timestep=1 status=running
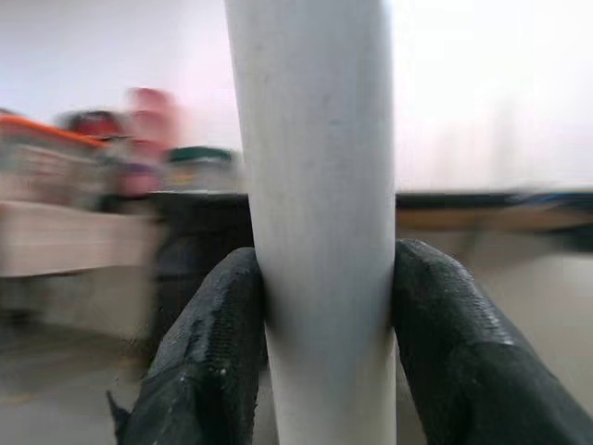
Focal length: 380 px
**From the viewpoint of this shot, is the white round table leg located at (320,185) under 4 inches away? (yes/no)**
Yes

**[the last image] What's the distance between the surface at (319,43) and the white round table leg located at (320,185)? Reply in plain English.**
Measured in 3D, the distance from the surface at (319,43) to the white round table leg located at (320,185) is 1.1 inches.

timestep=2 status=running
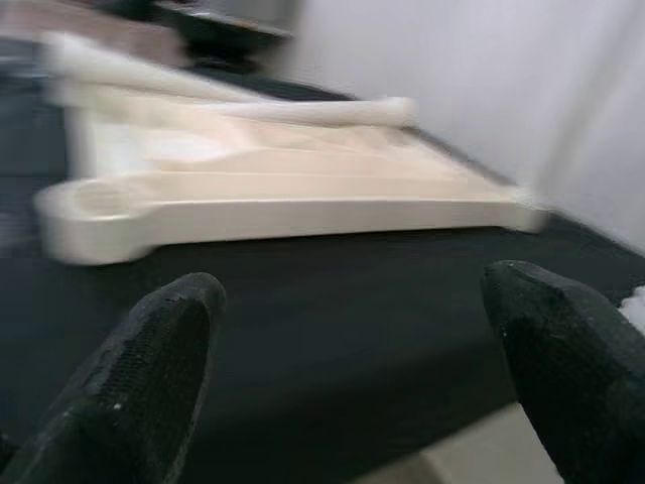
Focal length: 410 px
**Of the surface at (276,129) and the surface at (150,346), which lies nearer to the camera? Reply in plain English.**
Depth-wise, of the surface at (276,129) and the surface at (150,346), the nearer is the surface at (150,346).

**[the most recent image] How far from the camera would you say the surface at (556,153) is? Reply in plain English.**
Seen from the camera, the surface at (556,153) lies at a depth of 26.1 inches.

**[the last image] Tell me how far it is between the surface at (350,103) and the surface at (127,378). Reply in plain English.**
A straight line from the surface at (350,103) to the surface at (127,378) would be 23.9 inches long.

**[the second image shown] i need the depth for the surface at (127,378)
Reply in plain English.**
The depth of the surface at (127,378) is 2.4 inches.

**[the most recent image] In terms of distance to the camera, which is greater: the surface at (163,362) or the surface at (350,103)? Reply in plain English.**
Between the surface at (163,362) and the surface at (350,103), the one lying at greater depth is the surface at (350,103).

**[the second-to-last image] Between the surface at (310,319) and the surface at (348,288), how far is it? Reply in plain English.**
The distance of the surface at (348,288) from the surface at (310,319) is about 0.4 inches.

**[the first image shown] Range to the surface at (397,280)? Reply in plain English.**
The surface at (397,280) lies at roughly 3.4 inches from the camera.

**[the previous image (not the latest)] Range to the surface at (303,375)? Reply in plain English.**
The distance between the lens and the surface at (303,375) is 3.5 inches.

